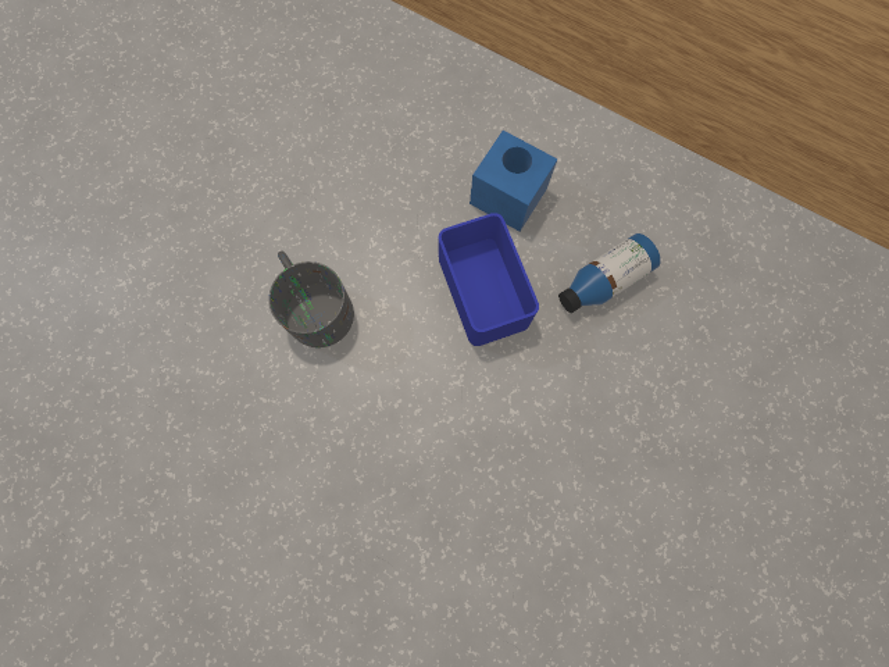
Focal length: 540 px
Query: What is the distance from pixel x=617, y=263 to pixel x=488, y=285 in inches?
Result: About 6.5 in.
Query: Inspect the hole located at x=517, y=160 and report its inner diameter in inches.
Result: About 1.5 in.
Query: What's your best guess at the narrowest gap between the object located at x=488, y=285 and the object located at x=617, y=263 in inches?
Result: About 1.6 in.
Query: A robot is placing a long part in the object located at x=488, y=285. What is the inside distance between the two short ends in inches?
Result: About 5.2 in.
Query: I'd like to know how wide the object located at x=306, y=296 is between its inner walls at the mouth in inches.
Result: About 3.4 in.
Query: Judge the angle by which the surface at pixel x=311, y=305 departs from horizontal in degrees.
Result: About 0°.
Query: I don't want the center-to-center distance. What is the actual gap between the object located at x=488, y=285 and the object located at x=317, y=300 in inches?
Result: About 5.0 in.
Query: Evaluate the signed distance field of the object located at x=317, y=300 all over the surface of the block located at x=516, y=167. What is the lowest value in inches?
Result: About 8.3 in.
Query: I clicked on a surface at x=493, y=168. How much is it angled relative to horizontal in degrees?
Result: About 0°.
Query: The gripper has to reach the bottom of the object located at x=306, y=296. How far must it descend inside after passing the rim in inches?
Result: About 2.7 in.
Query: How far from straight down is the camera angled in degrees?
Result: About 15°.
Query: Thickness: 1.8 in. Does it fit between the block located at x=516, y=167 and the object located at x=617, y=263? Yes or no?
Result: Yes.
